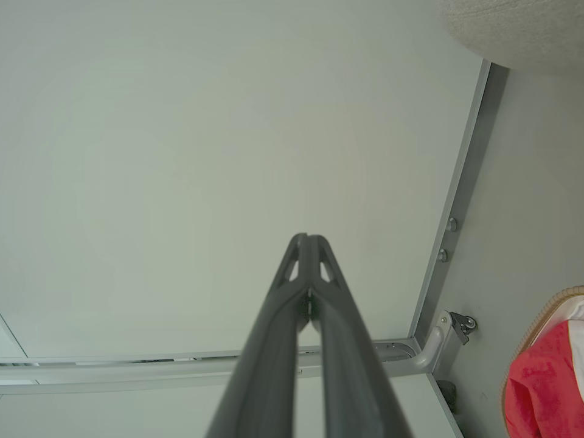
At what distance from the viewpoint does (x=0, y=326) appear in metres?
0.769

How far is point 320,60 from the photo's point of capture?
0.550m

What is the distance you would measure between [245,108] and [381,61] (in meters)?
0.274

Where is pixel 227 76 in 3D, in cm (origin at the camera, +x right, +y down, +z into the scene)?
(-11.8, -26.4, 55.2)

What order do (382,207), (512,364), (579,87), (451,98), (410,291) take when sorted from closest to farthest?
1. (512,364)
2. (579,87)
3. (451,98)
4. (382,207)
5. (410,291)

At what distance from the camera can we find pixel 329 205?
69.2 centimetres

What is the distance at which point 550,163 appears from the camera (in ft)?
1.648

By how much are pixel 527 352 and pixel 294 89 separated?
0.555 metres

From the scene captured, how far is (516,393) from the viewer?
1.222ft

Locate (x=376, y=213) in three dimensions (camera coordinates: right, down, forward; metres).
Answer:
(0.202, -0.013, 0.709)

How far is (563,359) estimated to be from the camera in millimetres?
325

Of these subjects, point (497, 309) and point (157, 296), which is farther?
point (157, 296)

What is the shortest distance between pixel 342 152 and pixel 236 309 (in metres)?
0.499

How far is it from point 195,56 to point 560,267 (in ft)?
2.420

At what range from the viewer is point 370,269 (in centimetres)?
78.8

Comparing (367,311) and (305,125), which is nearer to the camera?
(305,125)

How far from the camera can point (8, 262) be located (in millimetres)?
683

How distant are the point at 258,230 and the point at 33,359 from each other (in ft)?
2.522

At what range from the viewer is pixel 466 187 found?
744 mm

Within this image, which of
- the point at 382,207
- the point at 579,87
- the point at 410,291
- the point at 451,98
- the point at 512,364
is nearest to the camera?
the point at 512,364

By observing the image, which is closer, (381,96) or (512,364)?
(512,364)

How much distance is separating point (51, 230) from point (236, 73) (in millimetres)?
530

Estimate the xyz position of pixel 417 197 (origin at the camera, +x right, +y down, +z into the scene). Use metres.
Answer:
(0.296, -0.051, 0.695)
